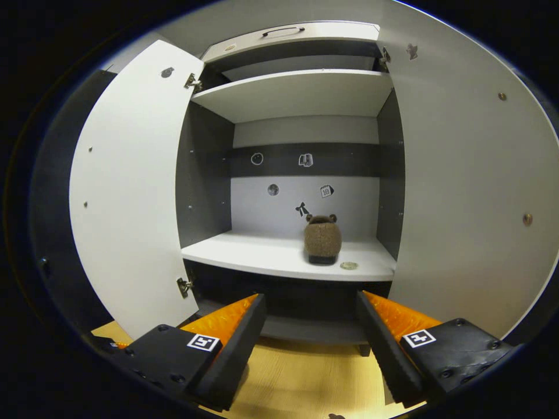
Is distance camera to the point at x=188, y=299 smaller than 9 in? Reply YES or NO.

NO

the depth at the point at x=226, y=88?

14 in

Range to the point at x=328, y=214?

22 in

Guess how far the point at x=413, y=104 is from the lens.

7 in

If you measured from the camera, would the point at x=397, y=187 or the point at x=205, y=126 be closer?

the point at x=397, y=187

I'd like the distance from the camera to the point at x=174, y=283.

14 in

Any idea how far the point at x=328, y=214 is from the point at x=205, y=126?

19 in

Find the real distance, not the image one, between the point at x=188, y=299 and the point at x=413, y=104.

26 in

